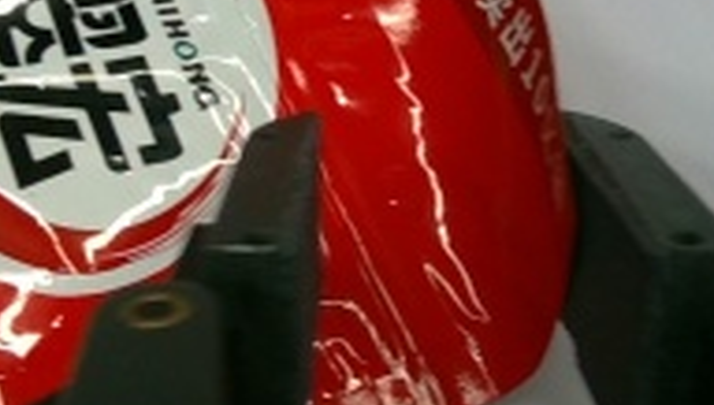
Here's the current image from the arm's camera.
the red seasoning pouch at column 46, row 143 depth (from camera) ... 12.3 centimeters
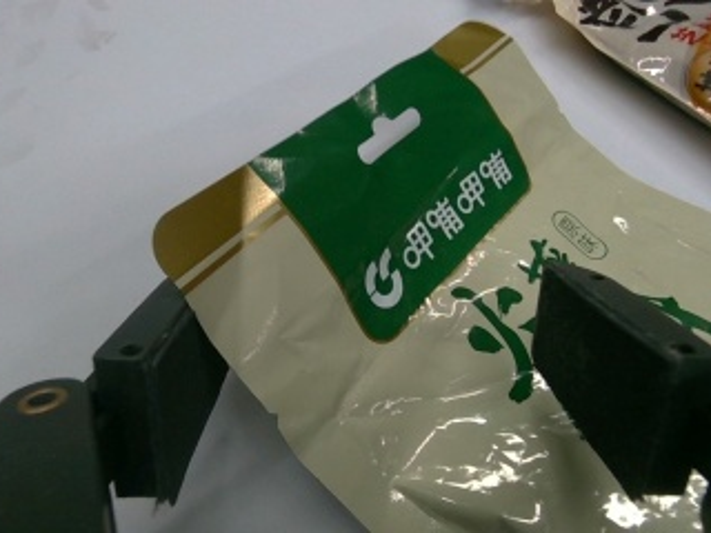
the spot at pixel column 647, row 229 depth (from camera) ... 14.3 centimeters
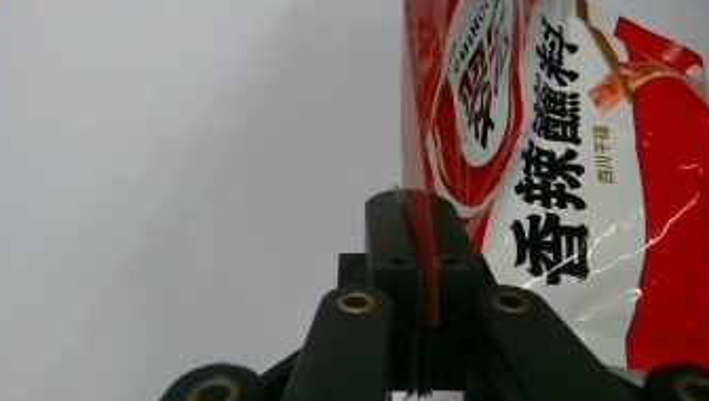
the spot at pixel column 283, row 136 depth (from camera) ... 23.2 centimeters
